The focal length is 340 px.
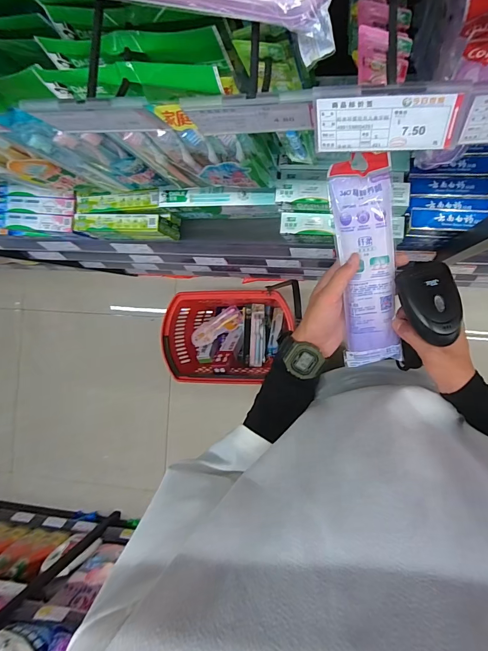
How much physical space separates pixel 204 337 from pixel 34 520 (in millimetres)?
1129

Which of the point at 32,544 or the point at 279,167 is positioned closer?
the point at 279,167

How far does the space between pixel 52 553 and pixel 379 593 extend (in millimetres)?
1727

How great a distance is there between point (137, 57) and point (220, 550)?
0.413 metres

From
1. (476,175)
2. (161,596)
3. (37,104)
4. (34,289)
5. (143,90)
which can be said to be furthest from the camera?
(34,289)

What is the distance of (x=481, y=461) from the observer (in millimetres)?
310

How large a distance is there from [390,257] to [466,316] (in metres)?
1.459

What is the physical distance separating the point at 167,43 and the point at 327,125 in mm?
178

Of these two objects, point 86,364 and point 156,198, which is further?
point 86,364

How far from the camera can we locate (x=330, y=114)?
0.219 meters

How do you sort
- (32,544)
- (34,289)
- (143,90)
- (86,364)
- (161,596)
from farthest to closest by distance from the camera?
(86,364), (34,289), (32,544), (143,90), (161,596)

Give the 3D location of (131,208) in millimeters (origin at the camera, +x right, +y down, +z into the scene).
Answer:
(-217, -245, 725)

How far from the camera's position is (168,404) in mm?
1649

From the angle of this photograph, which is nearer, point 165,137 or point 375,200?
point 375,200

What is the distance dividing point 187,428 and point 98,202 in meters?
1.184

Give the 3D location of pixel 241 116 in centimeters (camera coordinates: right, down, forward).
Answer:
(0.1, -16.2, 25.2)

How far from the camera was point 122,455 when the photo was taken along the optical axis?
2.210 meters

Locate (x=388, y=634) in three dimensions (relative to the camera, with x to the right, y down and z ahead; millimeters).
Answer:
(76, 154, 179)

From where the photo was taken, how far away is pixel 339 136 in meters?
0.231

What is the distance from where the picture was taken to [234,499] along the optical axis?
1.097 ft

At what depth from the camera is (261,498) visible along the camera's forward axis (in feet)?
1.054

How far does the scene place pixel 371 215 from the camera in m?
0.351

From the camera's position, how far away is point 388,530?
0.229 m
